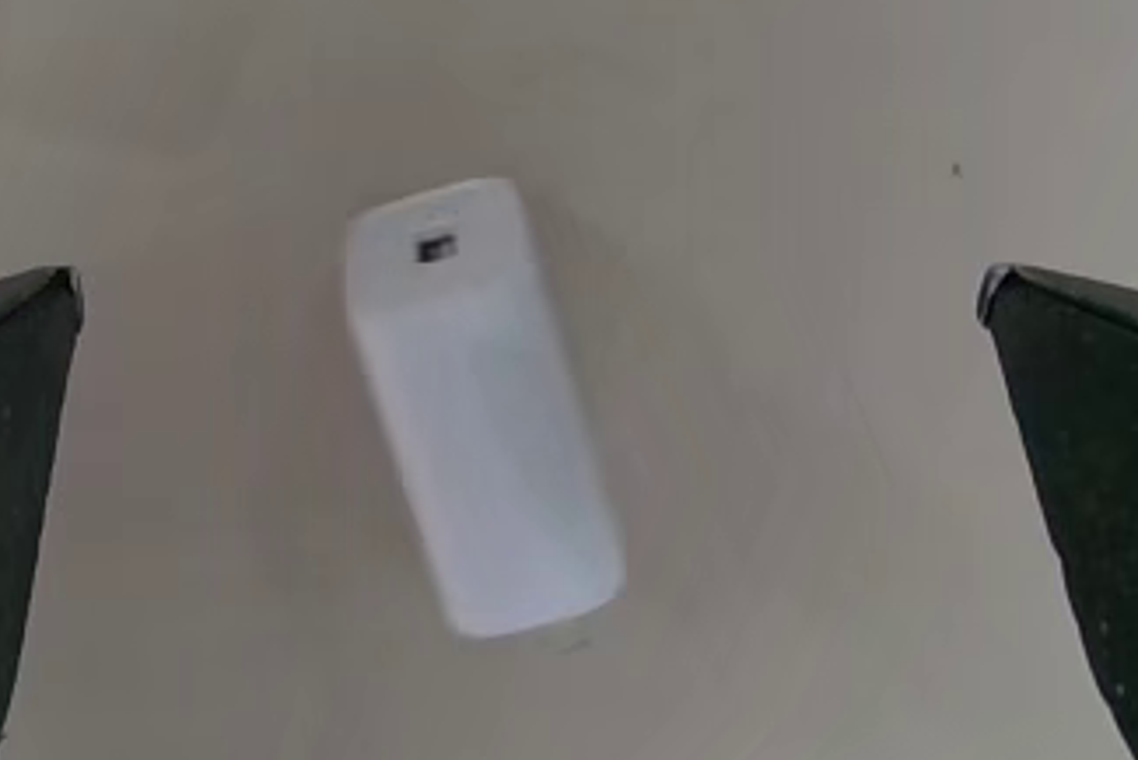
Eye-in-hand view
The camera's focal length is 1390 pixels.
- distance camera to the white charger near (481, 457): 7 inches
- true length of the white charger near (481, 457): 2 inches
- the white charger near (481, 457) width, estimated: 1 inch
